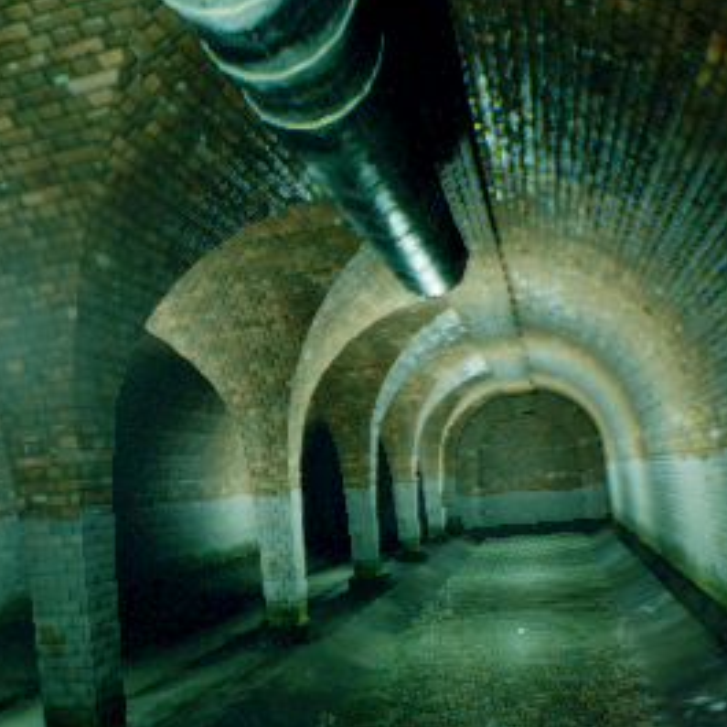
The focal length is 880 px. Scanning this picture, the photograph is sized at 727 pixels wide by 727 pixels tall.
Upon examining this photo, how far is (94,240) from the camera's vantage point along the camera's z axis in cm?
543

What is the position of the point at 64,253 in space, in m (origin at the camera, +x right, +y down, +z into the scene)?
(-1.86, -0.66, 5.37)

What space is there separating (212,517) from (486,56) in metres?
17.0

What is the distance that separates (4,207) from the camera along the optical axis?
5.24m

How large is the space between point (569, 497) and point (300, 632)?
2057cm

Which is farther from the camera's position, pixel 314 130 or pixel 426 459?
pixel 426 459

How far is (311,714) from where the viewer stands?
787 centimetres

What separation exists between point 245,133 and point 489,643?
334 inches

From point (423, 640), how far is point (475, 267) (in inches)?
196

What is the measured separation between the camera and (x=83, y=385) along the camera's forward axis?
18.9 ft

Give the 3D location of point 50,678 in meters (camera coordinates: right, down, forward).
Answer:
(-2.14, 2.16, 5.54)

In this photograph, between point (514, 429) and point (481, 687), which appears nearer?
point (481, 687)

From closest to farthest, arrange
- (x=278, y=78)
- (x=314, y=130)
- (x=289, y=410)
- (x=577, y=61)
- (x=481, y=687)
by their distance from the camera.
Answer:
1. (x=278, y=78)
2. (x=314, y=130)
3. (x=577, y=61)
4. (x=481, y=687)
5. (x=289, y=410)

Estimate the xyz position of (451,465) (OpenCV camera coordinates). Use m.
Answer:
(2.76, 3.53, 29.49)

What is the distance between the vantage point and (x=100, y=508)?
231 inches

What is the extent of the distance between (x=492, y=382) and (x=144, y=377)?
11874mm

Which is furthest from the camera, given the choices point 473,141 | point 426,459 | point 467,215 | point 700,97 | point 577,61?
point 426,459

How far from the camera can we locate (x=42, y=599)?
5611 millimetres

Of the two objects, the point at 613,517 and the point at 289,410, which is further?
the point at 613,517

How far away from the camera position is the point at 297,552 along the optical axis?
10551 millimetres

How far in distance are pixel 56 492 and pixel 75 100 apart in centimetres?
248

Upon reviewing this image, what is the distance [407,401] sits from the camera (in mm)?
19890

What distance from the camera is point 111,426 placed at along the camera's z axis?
20.1 ft
